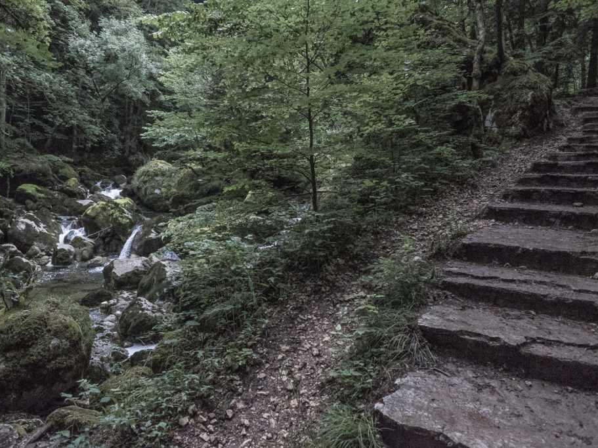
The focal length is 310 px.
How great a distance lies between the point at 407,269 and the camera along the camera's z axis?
3731mm

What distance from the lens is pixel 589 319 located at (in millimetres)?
2835

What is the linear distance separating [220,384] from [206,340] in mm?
772

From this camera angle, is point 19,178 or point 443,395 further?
point 19,178

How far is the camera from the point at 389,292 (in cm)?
362

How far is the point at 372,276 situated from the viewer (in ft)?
13.4

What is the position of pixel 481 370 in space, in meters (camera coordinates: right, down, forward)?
(1.54, 1.24, 2.60)

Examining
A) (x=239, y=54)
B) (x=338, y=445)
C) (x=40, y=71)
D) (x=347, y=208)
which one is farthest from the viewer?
(x=40, y=71)

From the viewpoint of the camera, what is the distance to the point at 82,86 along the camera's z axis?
62.0ft

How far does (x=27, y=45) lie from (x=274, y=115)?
280cm

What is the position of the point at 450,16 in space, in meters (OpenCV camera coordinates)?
(5.56, -7.61, 11.28)

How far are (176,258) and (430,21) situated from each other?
425 inches

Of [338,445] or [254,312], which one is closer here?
[338,445]

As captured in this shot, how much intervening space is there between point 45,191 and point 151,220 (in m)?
6.60

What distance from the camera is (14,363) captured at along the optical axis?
4.24 meters

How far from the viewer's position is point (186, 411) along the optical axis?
297 centimetres

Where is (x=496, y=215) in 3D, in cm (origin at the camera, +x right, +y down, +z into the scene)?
(316, -14, 492)

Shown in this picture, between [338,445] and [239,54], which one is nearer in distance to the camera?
[338,445]

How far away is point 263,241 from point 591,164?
603 cm

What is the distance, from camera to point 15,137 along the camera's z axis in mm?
16249

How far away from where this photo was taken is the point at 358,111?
190 inches

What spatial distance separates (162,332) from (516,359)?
13.4 ft

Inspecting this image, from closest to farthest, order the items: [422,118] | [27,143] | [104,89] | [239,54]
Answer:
[239,54]
[422,118]
[27,143]
[104,89]
